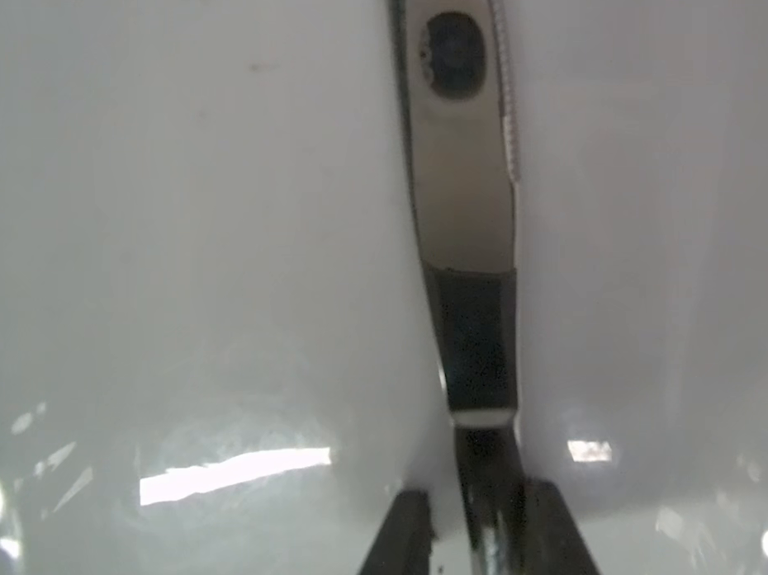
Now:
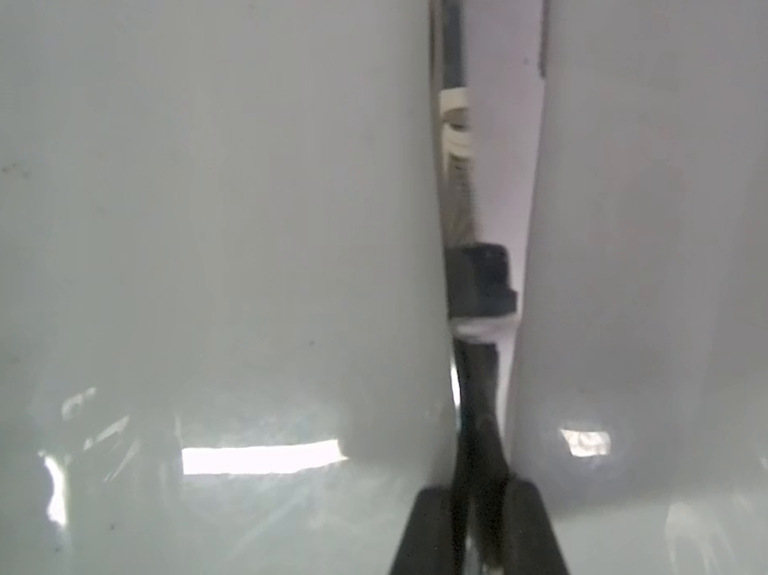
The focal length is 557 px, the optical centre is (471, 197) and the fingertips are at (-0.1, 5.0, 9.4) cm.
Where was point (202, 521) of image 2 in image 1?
[163, 548]
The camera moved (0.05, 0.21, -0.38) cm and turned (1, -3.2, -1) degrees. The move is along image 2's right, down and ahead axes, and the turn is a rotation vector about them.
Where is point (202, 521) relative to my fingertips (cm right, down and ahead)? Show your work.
Same point in image 1: (163, 548)
Lens distortion: small
Corrected for the turn = (163, 548) rotated by (-1, 3.2, 1) degrees = (193, 546)
Shift in y = 546 - 521 = 25 px
Pixels from centre = 546 - 197 = 349 px
Depth = (focal length · move down - pixels from centre · move ahead) / shift = (557 · 0.21 - 349 · (-0.38)) / 25 = (116.97 - (-132.62)) / 25 = 249.59 / 25 = 10.0 cm
Right of the camera ≈ -4.8 cm
Down from the camera ≈ 5.5 cm
From the fingertips = (right, down, depth) - fingertips = (-4.8, 5.5, 10.0) - (-0.1, 5.0, 9.4) = (-4.7, 0.5, 0.6) cm
Would closing now pinch that exact spot? maybe
